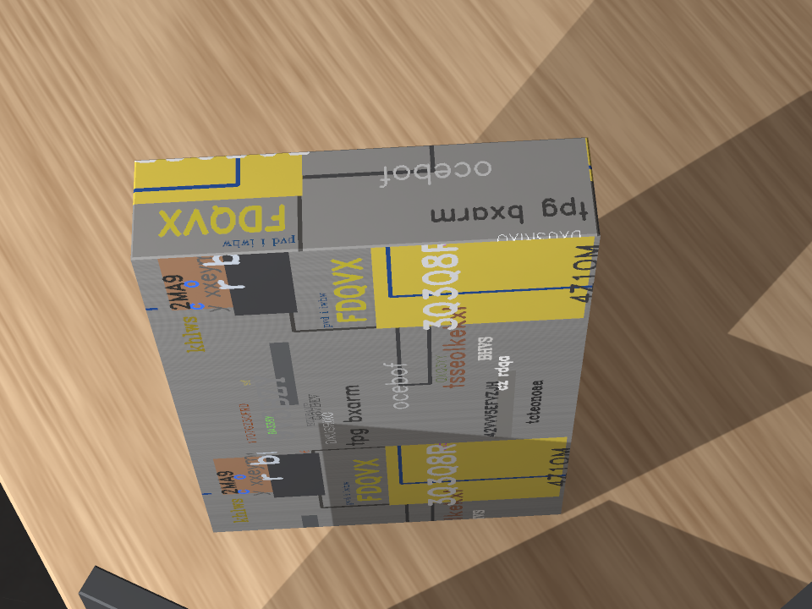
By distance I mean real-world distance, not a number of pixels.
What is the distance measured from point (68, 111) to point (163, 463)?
0.873 feet

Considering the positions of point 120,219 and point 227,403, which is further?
point 120,219

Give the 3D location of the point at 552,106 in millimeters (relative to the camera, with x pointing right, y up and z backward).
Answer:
(95, 129, -1113)

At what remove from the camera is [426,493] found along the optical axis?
3.062 ft

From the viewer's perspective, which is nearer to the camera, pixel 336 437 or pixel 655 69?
pixel 336 437

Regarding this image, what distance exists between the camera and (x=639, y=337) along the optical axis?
3.360 ft

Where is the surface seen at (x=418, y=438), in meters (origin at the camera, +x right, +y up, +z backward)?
(0.006, -0.068, -0.874)

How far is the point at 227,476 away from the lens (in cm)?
90.3

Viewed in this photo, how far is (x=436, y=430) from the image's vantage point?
2.845 ft

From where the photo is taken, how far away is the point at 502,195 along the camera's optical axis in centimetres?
72.6

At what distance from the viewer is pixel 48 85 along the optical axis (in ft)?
3.708

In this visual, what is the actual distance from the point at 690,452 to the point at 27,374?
1.292ft

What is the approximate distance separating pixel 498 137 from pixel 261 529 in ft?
1.002

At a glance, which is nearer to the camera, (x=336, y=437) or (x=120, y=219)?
(x=336, y=437)

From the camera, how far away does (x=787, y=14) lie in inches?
45.15

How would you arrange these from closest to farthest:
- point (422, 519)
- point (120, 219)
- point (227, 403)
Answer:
1. point (227, 403)
2. point (422, 519)
3. point (120, 219)

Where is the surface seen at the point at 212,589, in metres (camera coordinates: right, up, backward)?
(-0.107, -0.158, -0.949)

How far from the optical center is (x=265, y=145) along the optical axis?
1102 millimetres

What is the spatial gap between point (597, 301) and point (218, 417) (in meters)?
0.291

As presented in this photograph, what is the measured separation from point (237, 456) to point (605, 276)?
0.927ft

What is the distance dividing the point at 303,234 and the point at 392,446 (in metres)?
0.195

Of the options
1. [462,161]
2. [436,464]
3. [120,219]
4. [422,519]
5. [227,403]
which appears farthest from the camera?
[120,219]

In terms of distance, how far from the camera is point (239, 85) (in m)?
1.127
